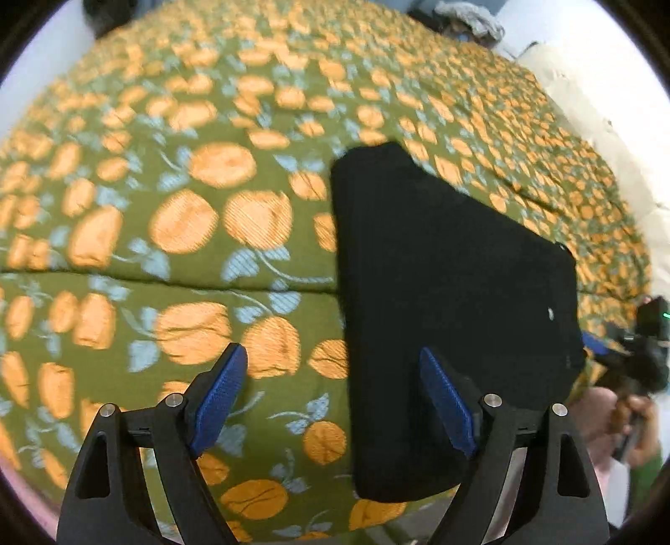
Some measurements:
Would you say the green bedspread @ (188, 209) sits under 0.2m away from the camera?
(A) Yes
(B) No
Answer: (A)
Distance of the point at (295, 496) from the lens?
(A) 0.052m
(B) 0.245m
(C) 0.531m
(D) 0.113m
Answer: (D)
For my depth test, please say which of the point at (388, 110) and the point at (142, 265) is the farther object.
(A) the point at (142, 265)
(B) the point at (388, 110)
Answer: (B)
Tell me which of the point at (351, 413) and the point at (436, 83) is more distant from the lens.
(A) the point at (351, 413)
(B) the point at (436, 83)
Answer: (B)
What's the distance between the green bedspread @ (188, 209) and the point at (142, 265)?
(A) 0.049m
(B) 0.030m
Answer: (A)
The point at (316, 259) vs the point at (410, 136): is the first one nearer the camera?
(A) No
(B) Yes
Answer: (B)
